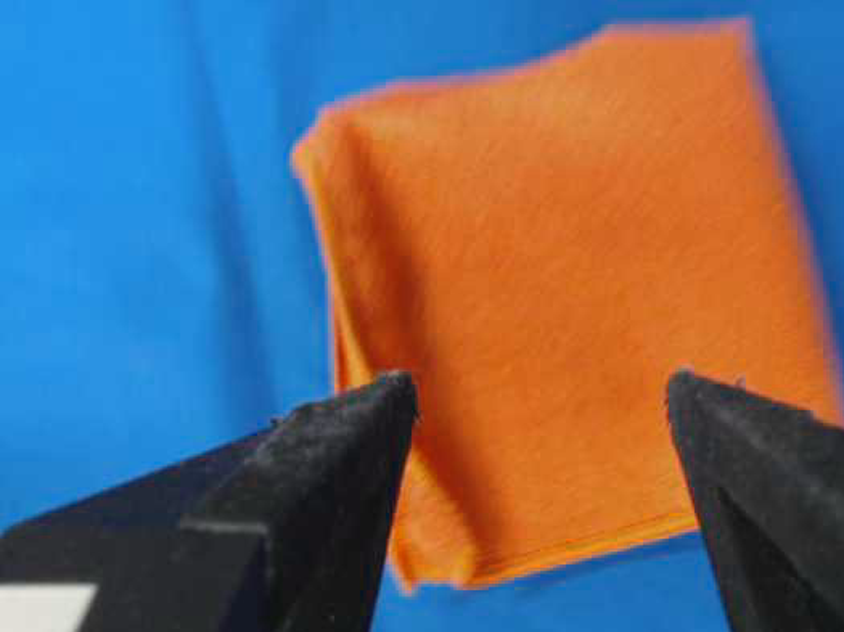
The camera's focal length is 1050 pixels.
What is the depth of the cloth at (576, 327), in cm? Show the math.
Physical span ≈ 14.7 cm
Opposite edges: (507, 71), (636, 544)
Apparent span = √((636 - 507)² + (544 - 71)²) = 490 px
Depth = focal length · physical span / apparent span = 1050 · 14.7 / 490 = 31.5 cm
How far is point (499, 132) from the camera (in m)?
0.32
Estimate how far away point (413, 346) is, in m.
0.31
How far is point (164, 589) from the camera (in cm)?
7.7
